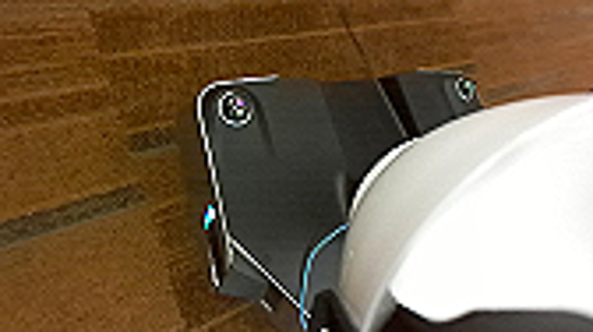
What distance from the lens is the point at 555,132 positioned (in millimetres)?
161

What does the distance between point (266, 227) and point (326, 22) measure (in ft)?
2.466

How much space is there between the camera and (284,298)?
43.8 centimetres

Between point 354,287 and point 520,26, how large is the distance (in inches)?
68.31

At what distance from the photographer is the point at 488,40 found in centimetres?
131.2

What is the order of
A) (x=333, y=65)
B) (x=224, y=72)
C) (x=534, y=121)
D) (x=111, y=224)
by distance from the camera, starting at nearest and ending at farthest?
(x=534, y=121)
(x=111, y=224)
(x=224, y=72)
(x=333, y=65)

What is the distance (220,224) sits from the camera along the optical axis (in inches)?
17.08

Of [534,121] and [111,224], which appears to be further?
[111,224]

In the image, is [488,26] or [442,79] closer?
[442,79]

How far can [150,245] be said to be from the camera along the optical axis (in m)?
0.676

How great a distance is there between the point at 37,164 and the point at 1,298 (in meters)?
0.251

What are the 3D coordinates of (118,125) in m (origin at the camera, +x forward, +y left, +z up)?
(0.704, 0.391, 0.090)

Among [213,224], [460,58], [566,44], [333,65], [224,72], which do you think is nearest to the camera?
[213,224]

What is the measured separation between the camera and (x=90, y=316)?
2.030 feet

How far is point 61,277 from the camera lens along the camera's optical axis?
24.23 inches

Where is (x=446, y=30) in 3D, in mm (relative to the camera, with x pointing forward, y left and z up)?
(1218, -571, 518)

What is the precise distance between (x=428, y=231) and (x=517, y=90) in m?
1.494

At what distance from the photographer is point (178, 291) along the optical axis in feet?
2.223

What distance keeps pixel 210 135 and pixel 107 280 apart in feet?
1.340

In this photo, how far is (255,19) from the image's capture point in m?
0.893

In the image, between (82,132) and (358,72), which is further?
(358,72)

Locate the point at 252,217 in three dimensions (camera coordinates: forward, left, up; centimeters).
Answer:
(47.4, 6.5, -7.6)

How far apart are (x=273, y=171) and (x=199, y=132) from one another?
13.1 centimetres
